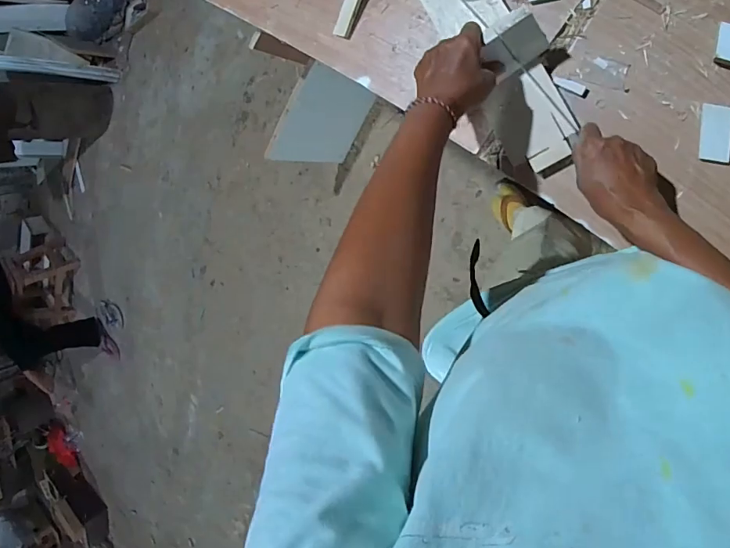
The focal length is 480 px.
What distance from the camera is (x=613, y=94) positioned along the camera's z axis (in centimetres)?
43.1

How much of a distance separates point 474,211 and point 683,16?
0.906m

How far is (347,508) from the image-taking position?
0.197m

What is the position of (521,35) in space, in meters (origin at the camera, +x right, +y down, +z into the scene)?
(0.143, -0.246, 0.431)

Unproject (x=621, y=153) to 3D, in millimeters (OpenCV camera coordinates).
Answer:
(220, -111, 373)

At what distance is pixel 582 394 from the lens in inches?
8.40

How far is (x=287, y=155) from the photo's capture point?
3.745 ft

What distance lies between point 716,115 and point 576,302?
0.304 metres

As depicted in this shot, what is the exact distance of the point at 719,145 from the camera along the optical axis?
0.378 m

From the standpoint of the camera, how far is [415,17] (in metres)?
0.529

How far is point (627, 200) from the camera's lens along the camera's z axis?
1.178 feet

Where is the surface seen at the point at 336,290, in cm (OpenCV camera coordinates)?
(-1.8, 1.0, 29.5)

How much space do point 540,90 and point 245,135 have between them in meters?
1.424

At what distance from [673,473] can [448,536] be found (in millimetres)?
101

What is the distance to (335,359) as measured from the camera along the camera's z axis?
0.843 feet

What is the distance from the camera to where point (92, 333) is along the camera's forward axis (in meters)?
2.512
